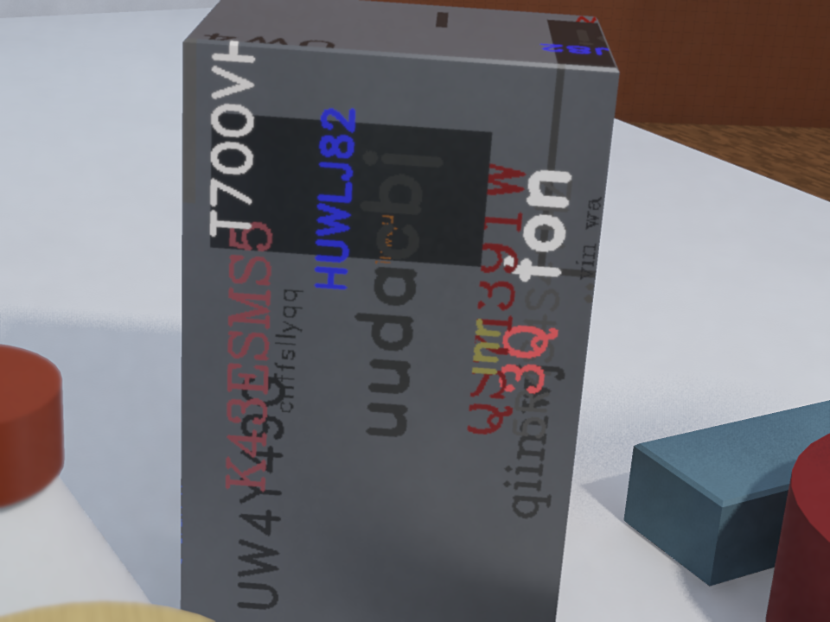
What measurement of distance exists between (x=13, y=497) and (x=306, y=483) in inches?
6.63

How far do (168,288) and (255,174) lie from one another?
0.983 feet

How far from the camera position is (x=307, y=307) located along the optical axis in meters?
0.35

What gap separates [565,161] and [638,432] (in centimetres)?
21.4

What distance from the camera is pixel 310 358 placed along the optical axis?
0.36 metres

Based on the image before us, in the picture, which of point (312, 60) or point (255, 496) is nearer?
point (312, 60)

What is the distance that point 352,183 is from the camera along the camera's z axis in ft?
1.12

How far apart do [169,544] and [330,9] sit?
6.66 inches

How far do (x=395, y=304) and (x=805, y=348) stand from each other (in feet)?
1.02

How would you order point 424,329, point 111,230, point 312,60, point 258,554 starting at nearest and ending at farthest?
point 312,60, point 424,329, point 258,554, point 111,230

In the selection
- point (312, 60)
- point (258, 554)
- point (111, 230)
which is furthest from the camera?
point (111, 230)

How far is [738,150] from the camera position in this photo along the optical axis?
11.816 ft

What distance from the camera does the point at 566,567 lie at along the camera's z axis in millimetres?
443

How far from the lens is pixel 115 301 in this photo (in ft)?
2.02

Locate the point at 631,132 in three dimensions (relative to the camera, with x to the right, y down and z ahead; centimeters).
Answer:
(13.6, -11.2, 92.4)

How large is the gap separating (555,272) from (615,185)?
47.8 cm

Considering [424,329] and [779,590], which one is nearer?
[424,329]

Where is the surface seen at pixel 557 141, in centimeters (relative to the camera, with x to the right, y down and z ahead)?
(3.2, -3.9, 33.6)

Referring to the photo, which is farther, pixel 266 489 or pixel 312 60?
pixel 266 489

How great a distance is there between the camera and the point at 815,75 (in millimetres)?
3810

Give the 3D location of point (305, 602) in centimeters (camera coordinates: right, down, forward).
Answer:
(-2.8, 7.6, 38.4)

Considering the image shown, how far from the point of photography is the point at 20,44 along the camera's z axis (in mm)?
1046

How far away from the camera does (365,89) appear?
1.092ft
